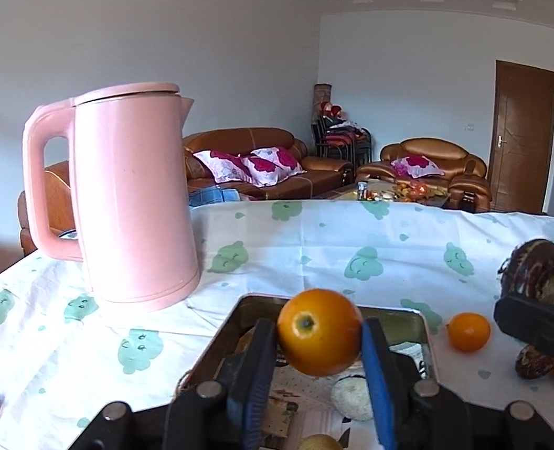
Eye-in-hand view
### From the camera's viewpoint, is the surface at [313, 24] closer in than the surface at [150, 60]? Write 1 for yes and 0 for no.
0

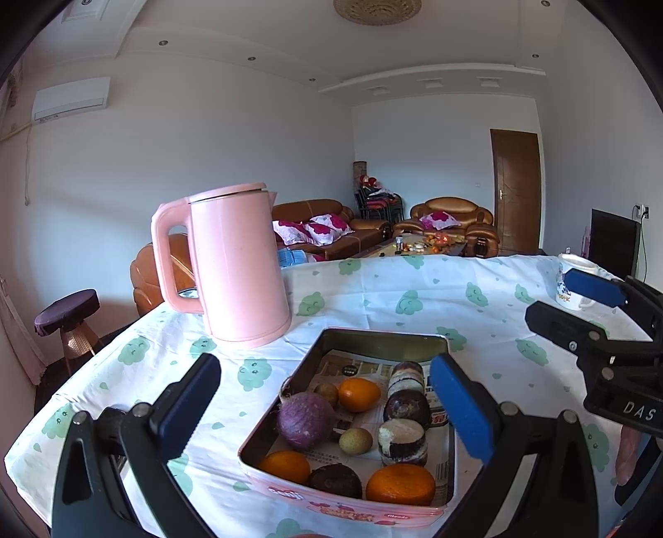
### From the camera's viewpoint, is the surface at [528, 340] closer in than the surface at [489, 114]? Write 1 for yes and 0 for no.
1

